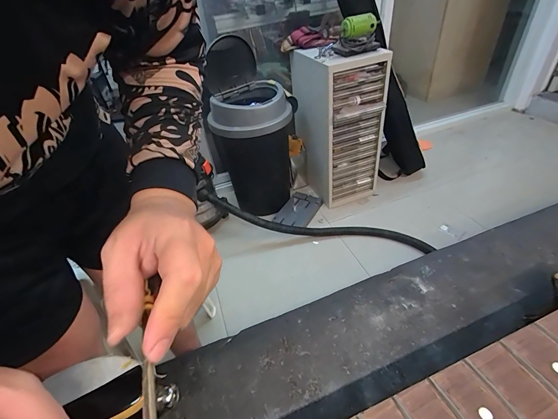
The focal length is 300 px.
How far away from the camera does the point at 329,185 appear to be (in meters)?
1.495

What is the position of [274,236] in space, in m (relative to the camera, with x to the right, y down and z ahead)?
(-0.023, 0.126, 1.365)

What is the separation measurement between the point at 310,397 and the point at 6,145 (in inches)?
11.56

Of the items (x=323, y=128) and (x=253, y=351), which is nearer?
(x=253, y=351)

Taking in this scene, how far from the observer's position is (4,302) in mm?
383

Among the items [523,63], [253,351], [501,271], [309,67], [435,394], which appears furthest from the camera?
[523,63]

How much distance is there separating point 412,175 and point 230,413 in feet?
5.529

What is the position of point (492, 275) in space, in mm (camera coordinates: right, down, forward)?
(214, 66, 297)

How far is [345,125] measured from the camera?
4.266 ft

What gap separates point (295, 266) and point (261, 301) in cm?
22.8

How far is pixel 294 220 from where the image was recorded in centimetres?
155.1

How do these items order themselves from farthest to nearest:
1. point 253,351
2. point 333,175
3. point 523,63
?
point 523,63 > point 333,175 > point 253,351

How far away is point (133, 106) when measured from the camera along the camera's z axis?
339mm

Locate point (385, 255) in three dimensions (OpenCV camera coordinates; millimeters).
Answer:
(460, 198, 1282)

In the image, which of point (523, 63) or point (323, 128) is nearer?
point (323, 128)

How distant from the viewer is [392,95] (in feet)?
4.897

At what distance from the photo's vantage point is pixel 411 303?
280 mm

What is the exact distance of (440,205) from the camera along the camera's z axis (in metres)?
1.490

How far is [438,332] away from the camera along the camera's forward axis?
0.256m

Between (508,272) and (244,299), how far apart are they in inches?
47.59

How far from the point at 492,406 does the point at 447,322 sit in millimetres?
115

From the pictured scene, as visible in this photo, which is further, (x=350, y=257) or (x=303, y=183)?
(x=303, y=183)

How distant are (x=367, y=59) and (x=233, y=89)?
59.3 cm
